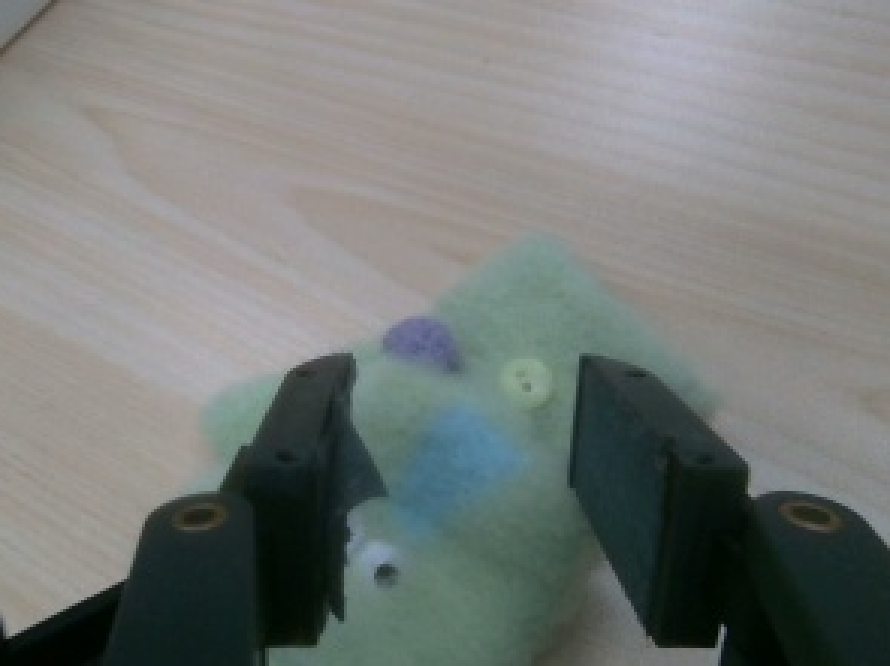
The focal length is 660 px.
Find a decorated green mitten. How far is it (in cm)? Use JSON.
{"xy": [469, 552], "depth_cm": 12.4}
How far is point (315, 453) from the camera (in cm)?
7.4
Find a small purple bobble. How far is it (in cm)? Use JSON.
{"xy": [420, 339], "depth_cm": 14.5}
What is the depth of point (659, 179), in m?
0.167
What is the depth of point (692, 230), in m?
0.159
